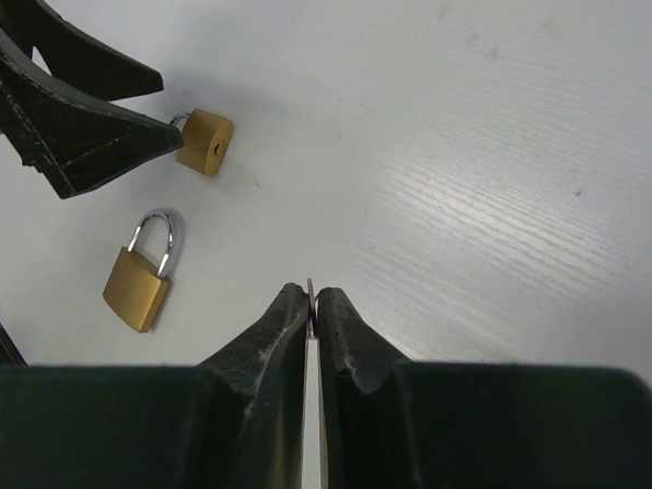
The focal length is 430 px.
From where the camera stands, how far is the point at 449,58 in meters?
0.261

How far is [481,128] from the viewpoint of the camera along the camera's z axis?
0.246m

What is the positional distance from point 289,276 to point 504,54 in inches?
7.55

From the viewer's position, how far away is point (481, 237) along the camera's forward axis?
24.0 cm

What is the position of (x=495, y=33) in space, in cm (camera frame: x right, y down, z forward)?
(9.8, -12.2, 24.8)

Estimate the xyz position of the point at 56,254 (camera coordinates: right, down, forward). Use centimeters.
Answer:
(-29.3, 1.1, 46.4)

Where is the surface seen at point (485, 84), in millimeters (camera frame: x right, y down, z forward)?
(92, -93, 249)

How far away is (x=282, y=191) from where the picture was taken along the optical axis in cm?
31.4

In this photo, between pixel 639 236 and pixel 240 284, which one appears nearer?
pixel 639 236

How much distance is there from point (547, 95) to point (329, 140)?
13.5 centimetres

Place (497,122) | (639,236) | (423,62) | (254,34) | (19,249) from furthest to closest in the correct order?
(19,249), (254,34), (423,62), (497,122), (639,236)

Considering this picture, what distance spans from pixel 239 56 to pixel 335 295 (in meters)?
0.289

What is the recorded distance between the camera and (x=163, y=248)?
37.2 cm

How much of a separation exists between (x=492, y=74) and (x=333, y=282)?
0.515ft

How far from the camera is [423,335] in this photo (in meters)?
0.250

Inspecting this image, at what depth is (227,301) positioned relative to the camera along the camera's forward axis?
0.329 meters

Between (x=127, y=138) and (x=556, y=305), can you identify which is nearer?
(x=556, y=305)

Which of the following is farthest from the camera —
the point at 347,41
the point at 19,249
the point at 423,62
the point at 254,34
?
the point at 19,249

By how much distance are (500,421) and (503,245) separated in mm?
218

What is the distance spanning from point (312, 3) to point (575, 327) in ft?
0.918

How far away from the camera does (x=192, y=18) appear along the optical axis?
39.1 centimetres

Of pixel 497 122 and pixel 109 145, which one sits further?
pixel 109 145

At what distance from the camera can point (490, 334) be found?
23.2cm
